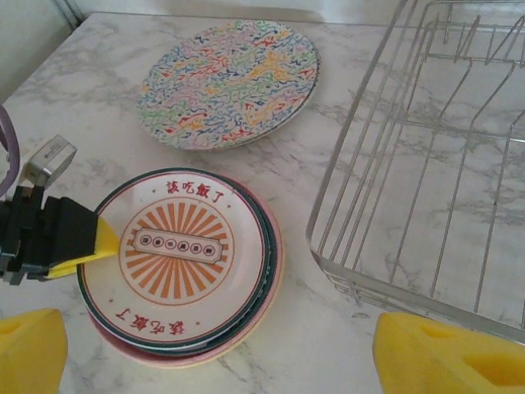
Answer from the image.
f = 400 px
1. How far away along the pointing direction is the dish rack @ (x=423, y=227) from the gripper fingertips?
24.7 centimetres
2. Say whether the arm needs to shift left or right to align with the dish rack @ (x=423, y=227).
Right
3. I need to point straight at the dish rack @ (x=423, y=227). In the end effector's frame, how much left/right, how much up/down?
Right: 18.8 centimetres; down: 12.3 centimetres
